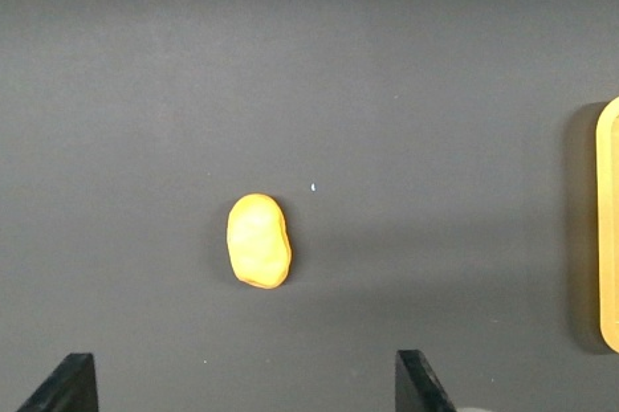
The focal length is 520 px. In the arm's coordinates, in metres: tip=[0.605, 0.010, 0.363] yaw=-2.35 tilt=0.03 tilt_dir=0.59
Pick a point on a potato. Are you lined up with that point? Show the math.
Potato: at (259, 241)
Where the gripper would land: (278, 228)
Offset right in the picture ≈ -0.018 m
Offset up in the picture ≈ -0.011 m
Picture right, in the arm's axes = (cos(yaw), sin(yaw)) = (cos(-2.35), sin(-2.35)) = (-0.703, -0.711)
Picture up, in the arm's axes = (-sin(yaw), cos(yaw)) = (0.711, -0.703)
Move = offset right · picture right + offset up · picture up = -0.018 · (-0.703, -0.711) + (-0.011) · (0.711, -0.703) = (0.005, 0.021) m
Target = tip + move = (0.605, 0.010) + (0.005, 0.021) = (0.610, 0.031) m
Distance to move = √(0.005² + 0.021²) = 0.022 m
Lined up (within 0.02 m)? 0.022 ≥ 0.02, so no
